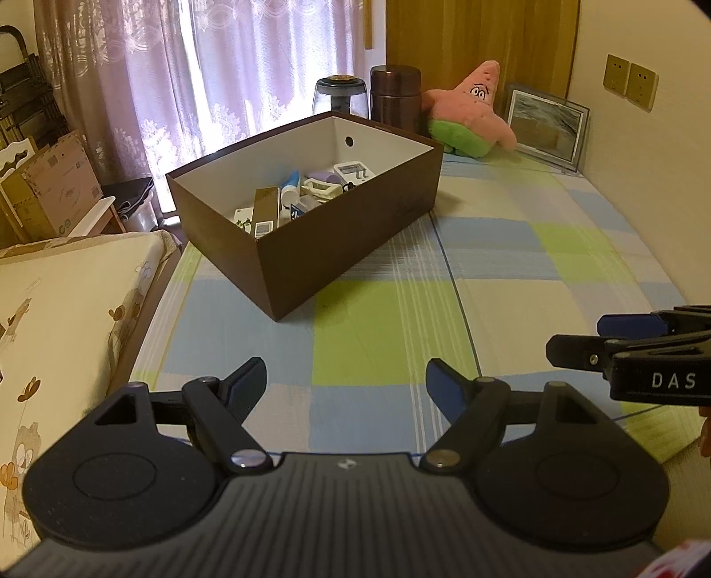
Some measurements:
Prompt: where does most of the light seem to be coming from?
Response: the curtained window at the back

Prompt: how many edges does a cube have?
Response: twelve edges

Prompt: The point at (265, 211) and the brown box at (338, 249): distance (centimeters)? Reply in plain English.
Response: approx 11.6 cm

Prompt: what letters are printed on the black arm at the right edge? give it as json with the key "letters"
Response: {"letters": "DAS"}

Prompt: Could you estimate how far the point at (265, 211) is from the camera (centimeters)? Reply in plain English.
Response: 42.1 cm, roughly.

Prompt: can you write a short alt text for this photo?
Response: a robot gripper faces a table with a checked cover, holding an open brown box of small items and a pink starfish plush.

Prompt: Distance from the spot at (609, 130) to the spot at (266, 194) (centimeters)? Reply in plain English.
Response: Looks like 75.1 cm.

